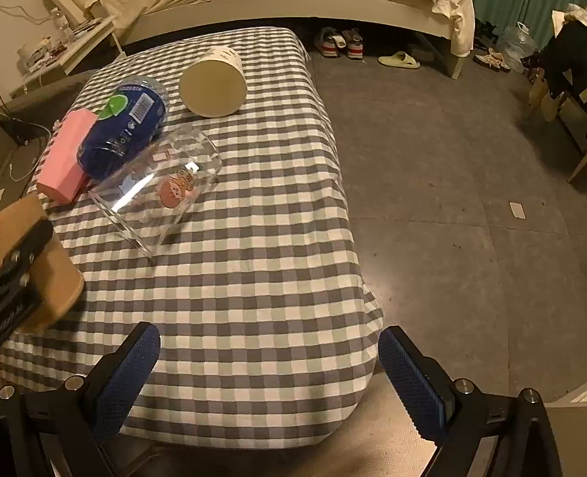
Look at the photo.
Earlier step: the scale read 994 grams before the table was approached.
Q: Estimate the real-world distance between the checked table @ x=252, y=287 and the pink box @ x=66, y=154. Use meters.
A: 0.238 meters
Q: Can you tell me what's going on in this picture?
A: A gripper with dark fingers is above a table with a checked cover, with a few cups and other objects at one side and shoes on the floor beyond.
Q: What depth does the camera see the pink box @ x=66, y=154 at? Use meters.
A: 0.204 meters
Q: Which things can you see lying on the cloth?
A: I can see a blue can, a clear glass, a pink block-like object and two tan cylindrical objects.
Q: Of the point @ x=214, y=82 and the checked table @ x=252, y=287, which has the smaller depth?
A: The checked table
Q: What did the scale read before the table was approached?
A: 994 grams
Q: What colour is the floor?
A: The floor is grey.
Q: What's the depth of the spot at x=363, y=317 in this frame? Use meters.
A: 0.192 meters
